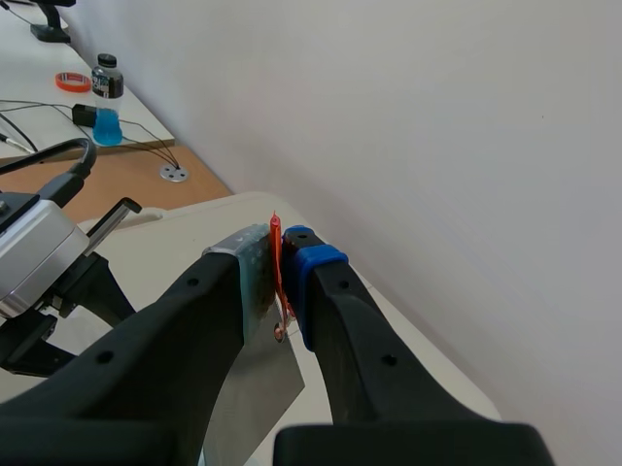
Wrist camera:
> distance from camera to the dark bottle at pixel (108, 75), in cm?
The depth is 88.2 centimeters.
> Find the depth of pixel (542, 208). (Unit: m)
I'd estimate 0.536 meters.
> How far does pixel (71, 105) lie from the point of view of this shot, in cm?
About 107.0 centimeters from the camera.
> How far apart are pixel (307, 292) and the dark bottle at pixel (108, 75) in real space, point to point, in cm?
That's roughly 99.6 centimeters.
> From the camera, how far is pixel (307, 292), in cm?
The depth is 10.2 centimeters.
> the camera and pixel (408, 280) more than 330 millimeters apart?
Yes.
